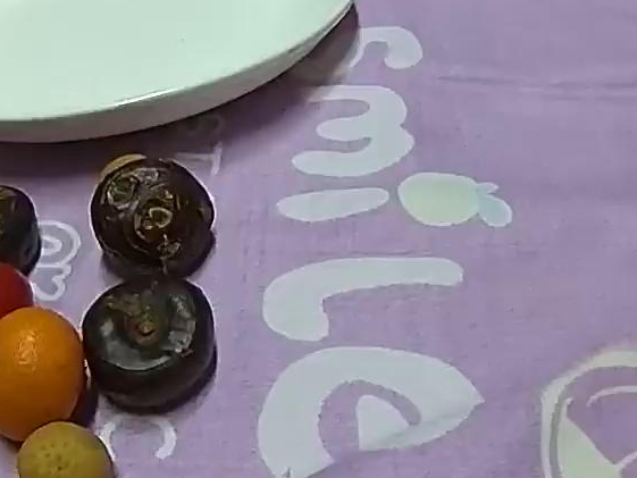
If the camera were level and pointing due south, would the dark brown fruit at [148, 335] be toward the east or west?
east
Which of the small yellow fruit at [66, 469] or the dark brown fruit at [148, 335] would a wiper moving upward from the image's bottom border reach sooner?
the small yellow fruit
